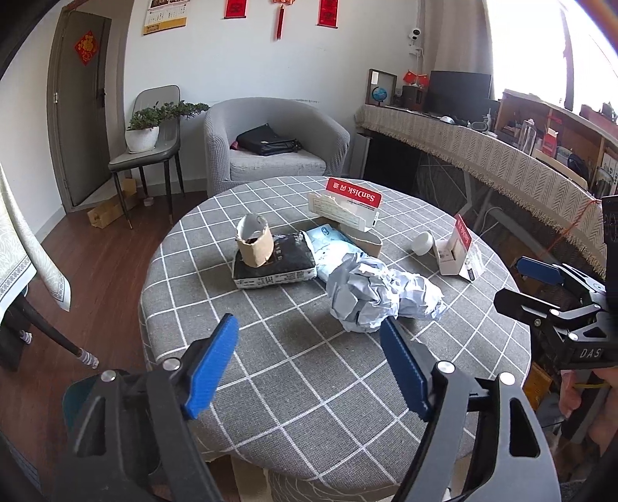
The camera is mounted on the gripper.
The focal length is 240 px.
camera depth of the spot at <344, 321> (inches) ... 6.3
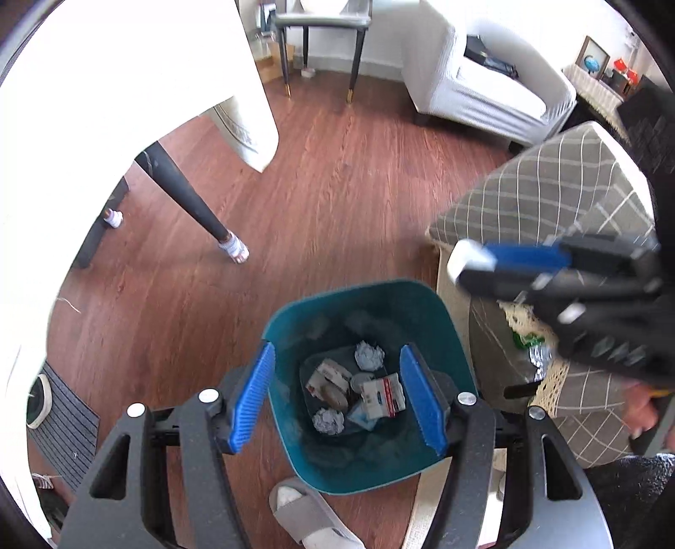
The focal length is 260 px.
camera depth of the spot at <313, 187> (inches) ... 29.1
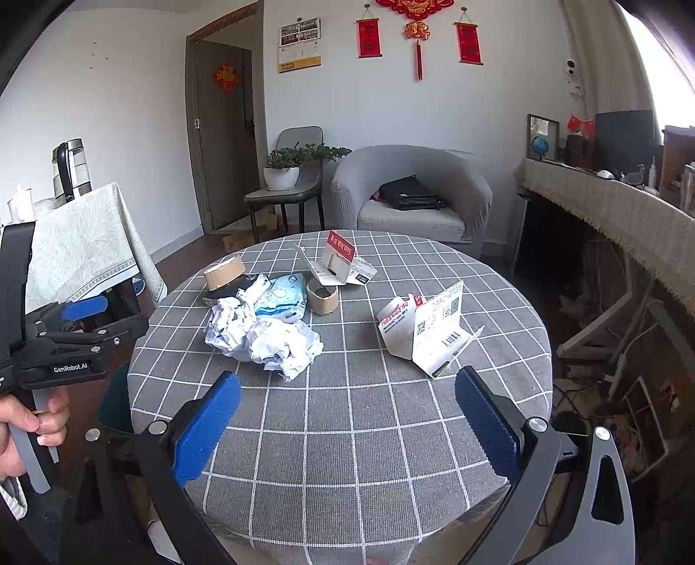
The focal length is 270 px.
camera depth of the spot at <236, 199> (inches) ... 100.8
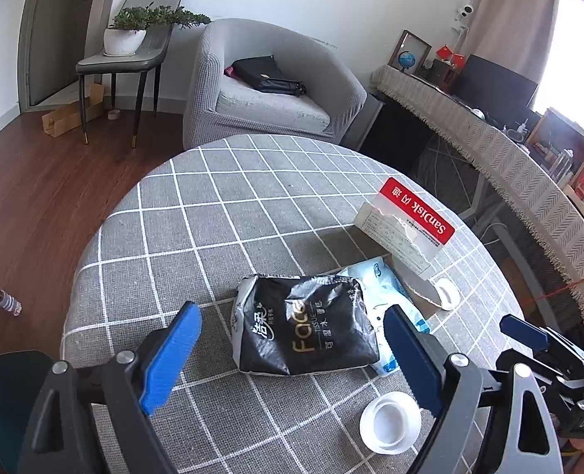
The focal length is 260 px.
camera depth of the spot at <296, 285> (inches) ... 5.3
